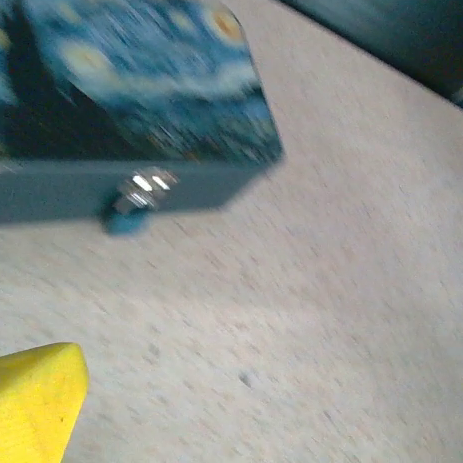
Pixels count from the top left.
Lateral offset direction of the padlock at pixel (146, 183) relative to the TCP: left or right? Left.
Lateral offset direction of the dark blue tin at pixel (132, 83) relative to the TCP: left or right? Left.
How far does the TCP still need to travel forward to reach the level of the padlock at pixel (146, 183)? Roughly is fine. 13 cm.
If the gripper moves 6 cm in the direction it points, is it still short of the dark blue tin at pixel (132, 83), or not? Yes.
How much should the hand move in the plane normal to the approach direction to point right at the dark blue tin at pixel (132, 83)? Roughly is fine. Left: 8 cm / up: 5 cm.
